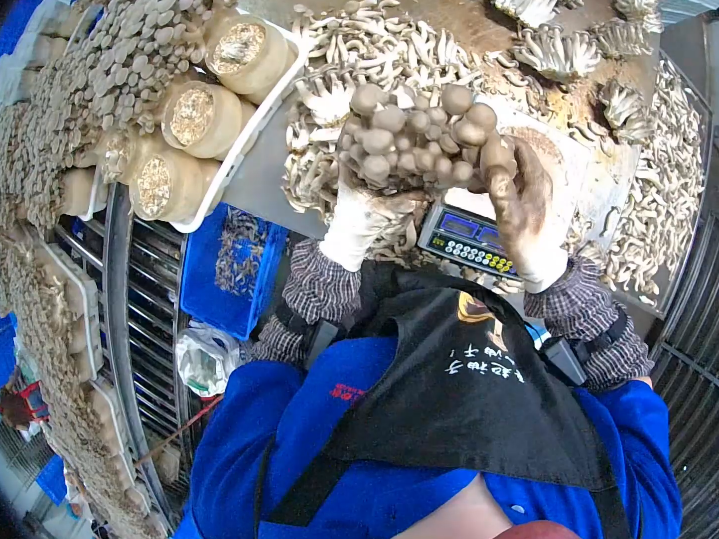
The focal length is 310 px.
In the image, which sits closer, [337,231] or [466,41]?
[337,231]

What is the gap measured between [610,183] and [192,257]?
1568 mm

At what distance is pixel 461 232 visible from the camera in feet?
1.74

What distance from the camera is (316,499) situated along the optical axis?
0.16m

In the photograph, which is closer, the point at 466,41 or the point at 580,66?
the point at 580,66

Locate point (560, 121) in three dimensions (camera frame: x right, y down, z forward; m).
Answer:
(0.428, -0.328, 0.500)

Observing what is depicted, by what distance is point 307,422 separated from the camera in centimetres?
22.3

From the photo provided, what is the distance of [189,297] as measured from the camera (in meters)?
1.32

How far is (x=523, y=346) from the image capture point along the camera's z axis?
32.3 cm

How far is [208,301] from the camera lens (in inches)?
57.65

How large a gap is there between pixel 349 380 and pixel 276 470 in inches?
4.39

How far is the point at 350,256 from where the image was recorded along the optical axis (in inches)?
15.01

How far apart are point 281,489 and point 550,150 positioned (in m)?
0.60

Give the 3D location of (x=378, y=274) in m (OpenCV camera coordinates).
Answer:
(0.036, 0.010, 0.576)

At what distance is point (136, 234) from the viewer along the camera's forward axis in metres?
1.34

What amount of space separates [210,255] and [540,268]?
153.1 cm

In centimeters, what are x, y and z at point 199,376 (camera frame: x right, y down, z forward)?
(-77.7, 50.2, 124.1)

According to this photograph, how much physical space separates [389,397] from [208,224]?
1.34 m

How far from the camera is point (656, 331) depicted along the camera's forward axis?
1.37 m

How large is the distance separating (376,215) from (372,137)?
0.10m
